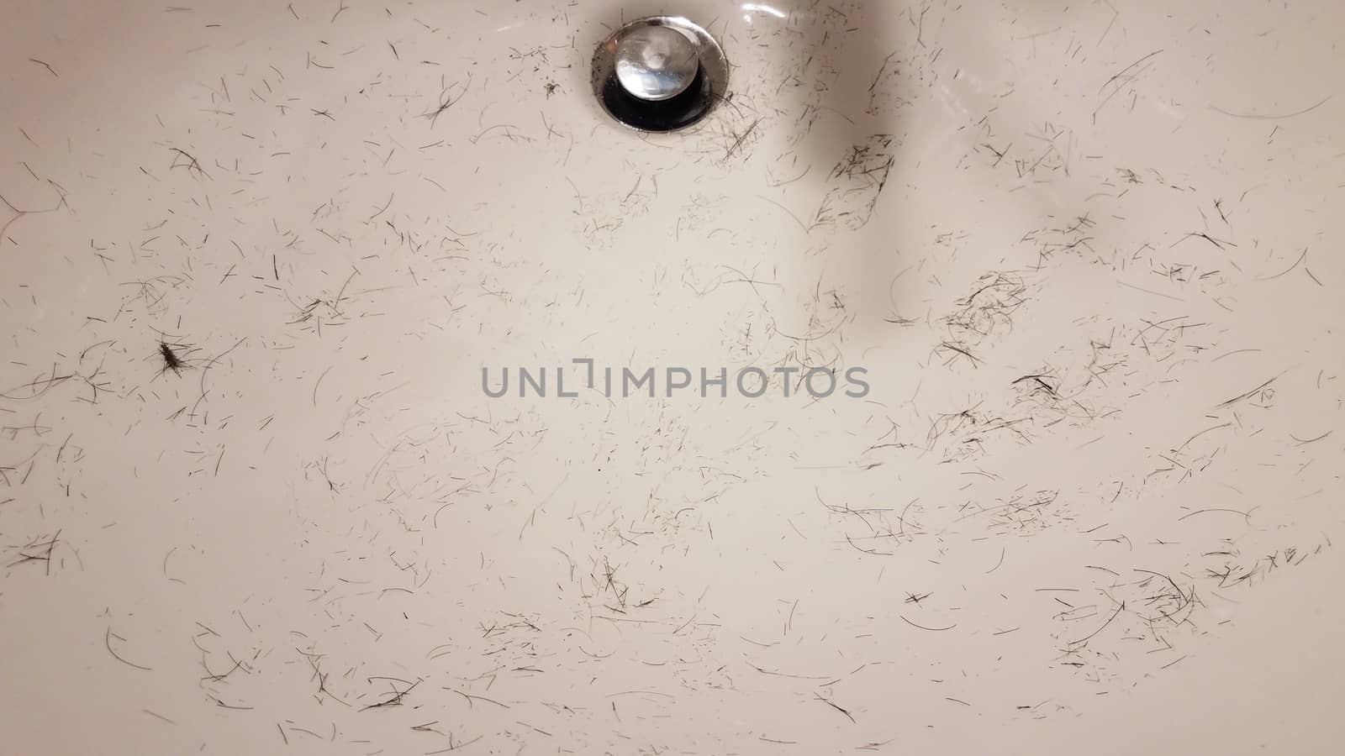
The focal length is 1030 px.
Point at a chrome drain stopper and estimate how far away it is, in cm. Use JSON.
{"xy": [659, 74], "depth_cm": 47.1}
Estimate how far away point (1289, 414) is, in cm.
44.7
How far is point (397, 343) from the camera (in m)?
0.456
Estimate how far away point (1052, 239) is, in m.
0.464
